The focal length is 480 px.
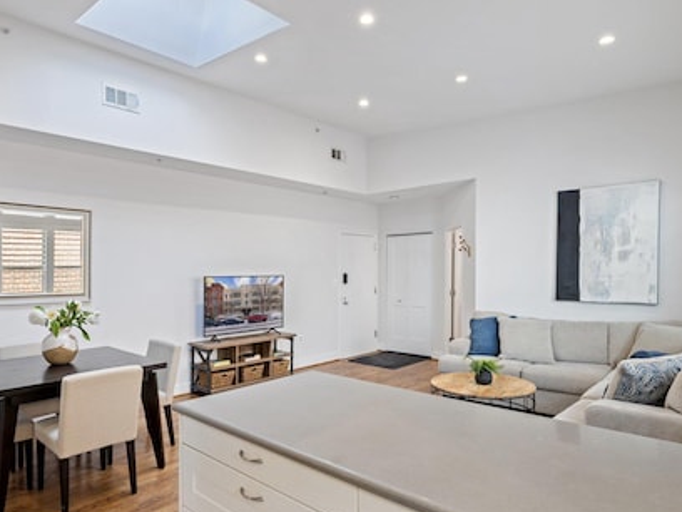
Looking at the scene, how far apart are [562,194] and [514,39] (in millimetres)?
2110

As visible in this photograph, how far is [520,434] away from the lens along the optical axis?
56.3 inches

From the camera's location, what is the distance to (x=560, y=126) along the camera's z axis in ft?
18.1

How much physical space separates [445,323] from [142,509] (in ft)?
17.1

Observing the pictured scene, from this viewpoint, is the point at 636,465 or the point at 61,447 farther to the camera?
the point at 61,447

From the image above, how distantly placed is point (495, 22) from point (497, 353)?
323 cm

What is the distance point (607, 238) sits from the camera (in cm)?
516

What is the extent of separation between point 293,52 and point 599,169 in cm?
343

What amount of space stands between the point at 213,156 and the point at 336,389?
361 centimetres

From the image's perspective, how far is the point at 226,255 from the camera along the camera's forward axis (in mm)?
5615

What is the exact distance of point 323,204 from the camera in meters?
6.90

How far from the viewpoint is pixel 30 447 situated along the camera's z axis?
3.01 metres

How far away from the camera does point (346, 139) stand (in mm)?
6600

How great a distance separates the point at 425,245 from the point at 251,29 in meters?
4.35

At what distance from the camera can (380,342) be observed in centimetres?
783

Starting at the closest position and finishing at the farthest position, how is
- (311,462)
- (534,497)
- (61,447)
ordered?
(534,497)
(311,462)
(61,447)

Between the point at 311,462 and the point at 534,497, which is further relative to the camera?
the point at 311,462

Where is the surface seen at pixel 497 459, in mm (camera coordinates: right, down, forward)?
(403, 528, 1243)

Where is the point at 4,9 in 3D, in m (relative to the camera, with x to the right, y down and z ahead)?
(-2.43, -1.77, 3.42)

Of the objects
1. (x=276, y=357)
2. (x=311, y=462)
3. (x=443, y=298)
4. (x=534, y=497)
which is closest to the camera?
(x=534, y=497)

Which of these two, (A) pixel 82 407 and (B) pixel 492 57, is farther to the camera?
(B) pixel 492 57

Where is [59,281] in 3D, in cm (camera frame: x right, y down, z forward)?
(-253, 24, 419)

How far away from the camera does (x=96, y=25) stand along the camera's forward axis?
374cm
